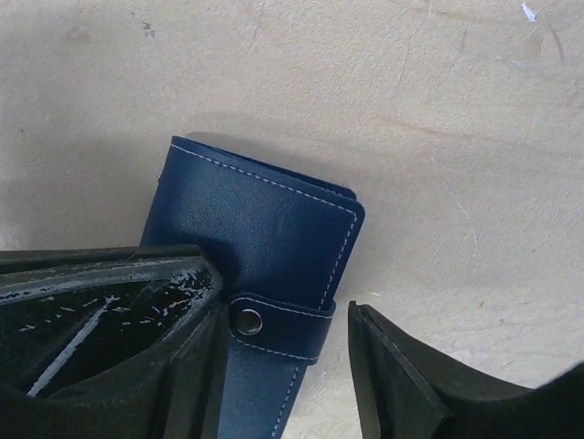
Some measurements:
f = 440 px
How far is the point at (275, 97) from me, looking through this camera, in cm? No need to be exact.
Answer:
17 centimeters.
The point at (369, 51) is less than 20 centimeters from camera, true?
Answer:
Yes.
Is the camera more than 10 centimeters away from the point at (402, 17)?
Answer:
Yes.
How do the point at (262, 179) and the point at (397, 118) compare, which is closer to the camera?
Answer:
The point at (262, 179).
Please estimate how far the point at (397, 118) lies from the point at (262, 179). Answer in cm. No need to be exact.
Answer:
6 centimeters.
Can you tell how far the point at (535, 18) is from the camera, in cm? No need to be exact.
Answer:
17 centimeters.
Need depth of the point at (554, 27) from the camera. Answer in cm. No need to be exact.
Answer:
17 centimeters.
